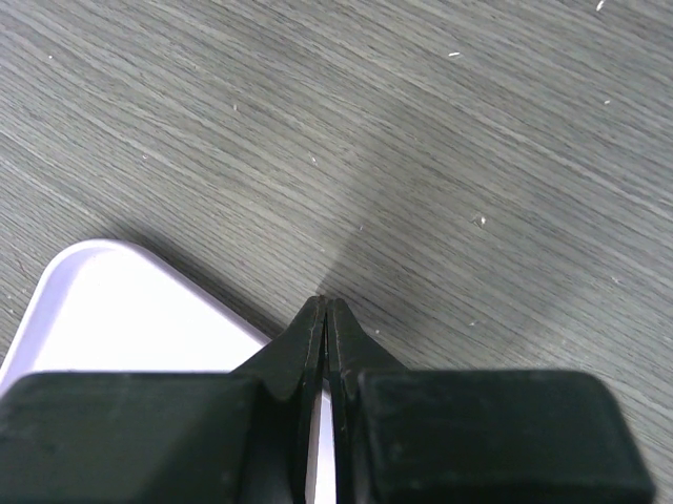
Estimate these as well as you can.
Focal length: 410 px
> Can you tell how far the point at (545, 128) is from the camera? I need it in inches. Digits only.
5.0
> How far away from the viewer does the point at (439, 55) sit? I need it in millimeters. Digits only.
132
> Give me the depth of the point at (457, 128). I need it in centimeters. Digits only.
13.4
